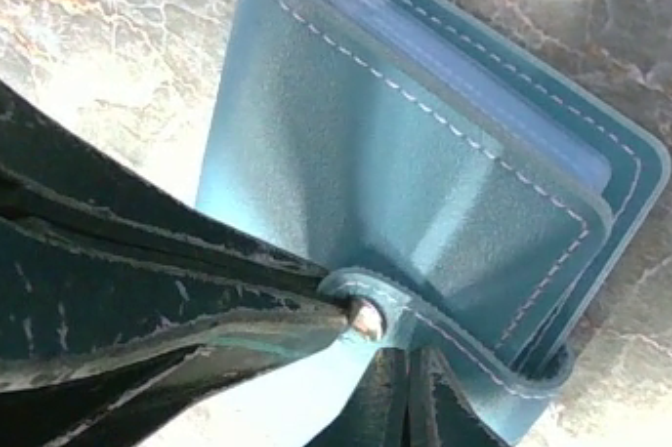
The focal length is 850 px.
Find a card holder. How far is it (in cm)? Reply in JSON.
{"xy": [413, 157], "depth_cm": 13.3}
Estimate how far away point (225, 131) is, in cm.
15.4
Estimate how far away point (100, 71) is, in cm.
19.7
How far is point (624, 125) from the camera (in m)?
0.13
